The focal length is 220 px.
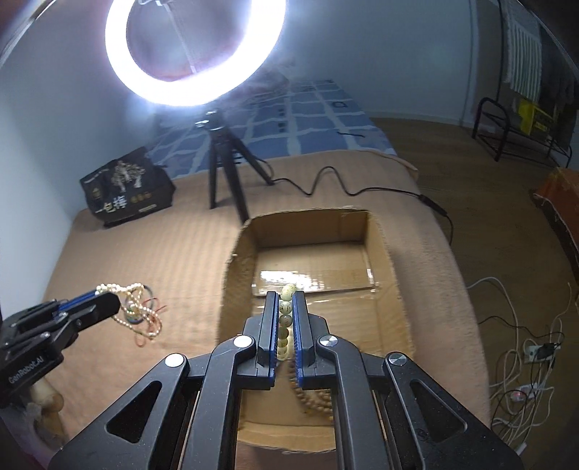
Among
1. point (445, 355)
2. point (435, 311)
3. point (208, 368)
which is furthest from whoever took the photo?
point (435, 311)

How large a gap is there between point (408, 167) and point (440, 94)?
4.816 ft

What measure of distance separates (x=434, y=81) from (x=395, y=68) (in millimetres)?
345

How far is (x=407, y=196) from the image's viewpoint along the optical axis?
366 millimetres

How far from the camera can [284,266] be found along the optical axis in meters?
0.301

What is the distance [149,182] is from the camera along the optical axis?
1.310 feet

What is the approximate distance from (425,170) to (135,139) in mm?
1434

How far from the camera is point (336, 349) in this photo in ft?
0.242

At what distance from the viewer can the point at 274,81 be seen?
815 mm

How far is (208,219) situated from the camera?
0.402 m

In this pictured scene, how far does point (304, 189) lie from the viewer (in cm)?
40.9

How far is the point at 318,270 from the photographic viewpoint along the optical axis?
0.952 feet

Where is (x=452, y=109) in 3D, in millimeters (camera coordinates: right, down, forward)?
(1342, -1047, 1165)

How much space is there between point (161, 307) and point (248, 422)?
20.9 cm

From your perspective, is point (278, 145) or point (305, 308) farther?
point (278, 145)

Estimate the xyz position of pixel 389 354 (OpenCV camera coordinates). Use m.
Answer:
(0.039, 0.043, 0.068)

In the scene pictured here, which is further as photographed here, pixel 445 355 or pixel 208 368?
pixel 445 355

